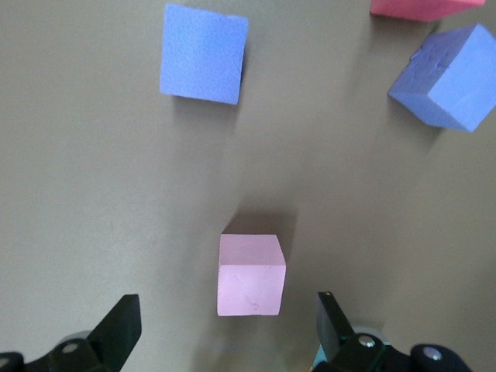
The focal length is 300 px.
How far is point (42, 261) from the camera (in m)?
0.33
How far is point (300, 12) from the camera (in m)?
0.26
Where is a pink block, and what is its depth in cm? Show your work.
Position in the image: (252, 263)
Edge pixels: (251, 314), (252, 235)
Apparent size = √((252 − 251)² + (314 − 235)²) = 79 px
True size ≈ 8.1 cm
Depth = focal length × true size ÷ apparent size = 300 × 8.1 ÷ 79 = 30.8 cm
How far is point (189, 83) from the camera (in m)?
0.22
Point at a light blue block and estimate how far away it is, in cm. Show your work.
Position in the image: (204, 42)
Edge pixels: (163, 48), (242, 59)
Apparent size = √((242 − 163)² + (59 − 48)²) = 80 px
True size ≈ 5.6 cm
Depth = focal length × true size ÷ apparent size = 300 × 5.6 ÷ 80 = 21.0 cm
